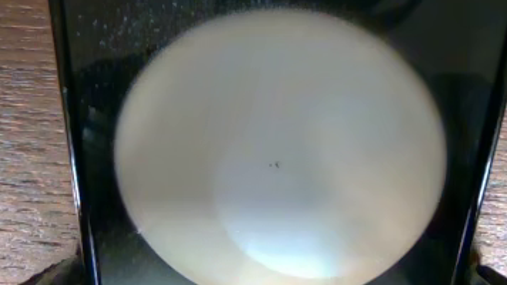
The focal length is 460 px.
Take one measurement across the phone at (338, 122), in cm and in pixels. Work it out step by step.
Physical size ≈ 7.3 cm
Opposite edges: (66, 122), (499, 122)
Size in pixels = 499 - 66 = 433 px
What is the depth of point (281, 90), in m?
0.071
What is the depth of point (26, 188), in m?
0.090
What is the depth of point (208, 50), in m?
0.069
